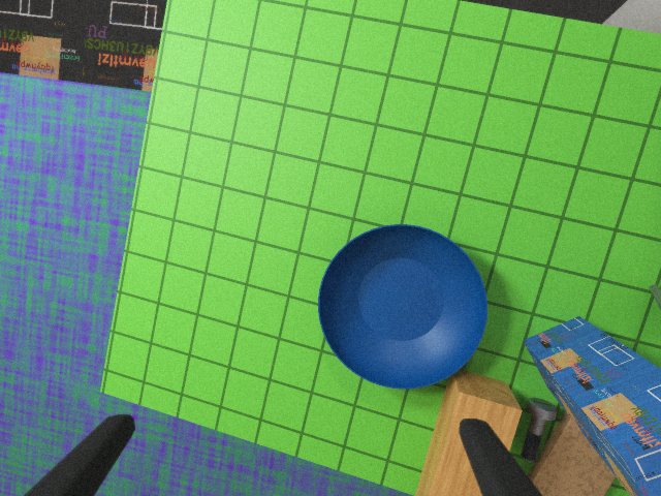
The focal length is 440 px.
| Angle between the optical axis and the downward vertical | 11° |
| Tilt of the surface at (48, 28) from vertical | 90° |
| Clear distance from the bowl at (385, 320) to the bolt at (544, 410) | 0.070 m |
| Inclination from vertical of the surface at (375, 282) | 90° |
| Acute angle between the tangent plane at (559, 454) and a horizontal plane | 0° |
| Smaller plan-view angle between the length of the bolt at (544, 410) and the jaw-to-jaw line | 78° |
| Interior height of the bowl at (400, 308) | 0.032 m |
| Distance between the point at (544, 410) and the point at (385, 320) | 0.146 m |
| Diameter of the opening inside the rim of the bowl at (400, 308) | 0.134 m |
